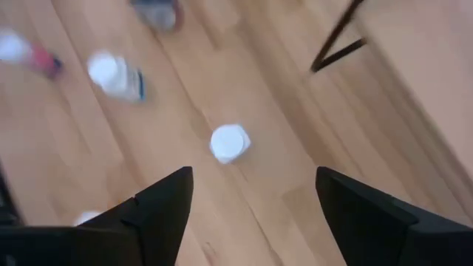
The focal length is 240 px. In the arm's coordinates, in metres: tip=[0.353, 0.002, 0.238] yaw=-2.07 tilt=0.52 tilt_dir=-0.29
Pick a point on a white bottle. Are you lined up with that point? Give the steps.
White bottle: pixel (119, 77)
Where the gripper would land: (262, 171)
Offset right in the image ≈ -0.185 m
Offset up in the image ≈ 0.122 m
Image right, in the arm's axes = (cos(yaw), sin(yaw)) = (cos(-2.07), sin(-2.07)) = (-0.479, -0.878)
Image up, in the arm's axes = (-sin(yaw), cos(yaw)) = (0.878, -0.479)
Move = offset right · image right + offset up · image up = -0.185 · (-0.479, -0.878) + 0.122 · (0.878, -0.479) = (0.196, 0.104) m
Target = tip + move = (0.353, 0.002) + (0.196, 0.104) = (0.549, 0.106) m
Distance to move = √(0.196² + 0.104²) = 0.222 m
Lined up (within 0.02 m)? 0.222 ≥ 0.02, so no
